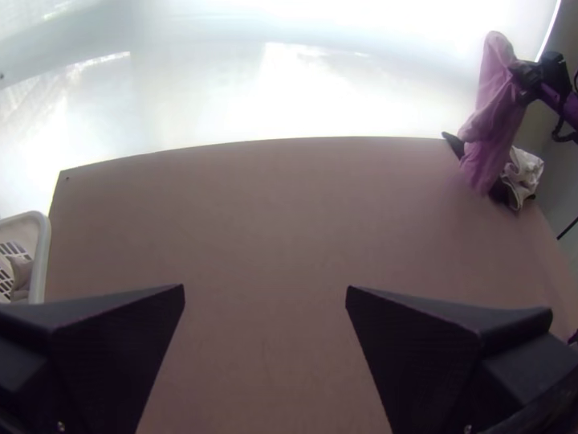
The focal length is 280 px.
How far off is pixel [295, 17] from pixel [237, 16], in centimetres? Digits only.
11.2

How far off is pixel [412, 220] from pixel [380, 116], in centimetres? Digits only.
39.2

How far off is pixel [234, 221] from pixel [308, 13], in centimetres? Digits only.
42.4

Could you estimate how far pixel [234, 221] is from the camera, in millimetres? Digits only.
376

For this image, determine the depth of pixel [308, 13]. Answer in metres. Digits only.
0.434

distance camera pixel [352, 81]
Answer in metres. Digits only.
0.595

